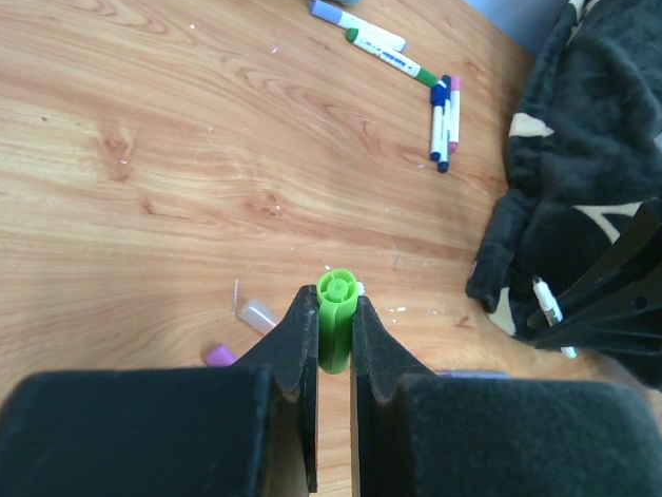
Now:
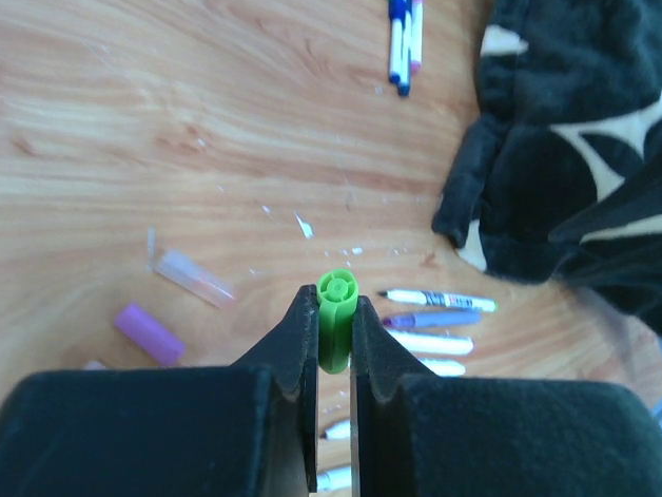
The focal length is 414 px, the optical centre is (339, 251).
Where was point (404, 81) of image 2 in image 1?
[443, 159]
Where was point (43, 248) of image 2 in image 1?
[156, 291]
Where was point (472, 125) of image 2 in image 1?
[501, 198]
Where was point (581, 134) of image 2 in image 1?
[604, 215]
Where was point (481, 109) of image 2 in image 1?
[509, 184]
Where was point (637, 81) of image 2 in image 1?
[655, 171]
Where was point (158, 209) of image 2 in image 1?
[243, 263]
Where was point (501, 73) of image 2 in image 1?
[528, 153]
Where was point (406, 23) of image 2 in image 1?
[446, 108]
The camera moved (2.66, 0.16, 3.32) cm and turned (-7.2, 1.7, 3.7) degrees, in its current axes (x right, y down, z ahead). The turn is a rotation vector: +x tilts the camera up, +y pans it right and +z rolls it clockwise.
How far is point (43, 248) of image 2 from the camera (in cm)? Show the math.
Same point in image 1: (156, 291)
Lens distortion: small
Without the rotation = (156, 291) rotated by (7.2, -1.7, -3.7) degrees = (144, 251)
Parallax in x = 144 - 43 = 101 px
Pixels from centre = 144 - 339 = -195 px
Depth = (focal length * move right - pixels from centre * move ahead) / parallax = (414 * 2.66 - (-195) * 3.32) / 101 = (1101.24 - (-647.4)) / 101 = 1748.64 / 101 = 17.3 cm
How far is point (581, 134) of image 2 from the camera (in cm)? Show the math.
Same point in image 1: (604, 215)
Lens distortion: small
Without the rotation = (604, 215) rotated by (7.2, -1.7, -3.7) degrees = (588, 146)
Parallax in y = 146 - 134 = 12 px
Pixels from centre = 146 - 251 = -105 px
Depth = (focal length * move down - pixels from centre * move ahead) / parallax = (414 * 0.16 - (-105) * 3.32) / 12 = (66.24 - (-348.6)) / 12 = 414.84 / 12 = 34.6 cm
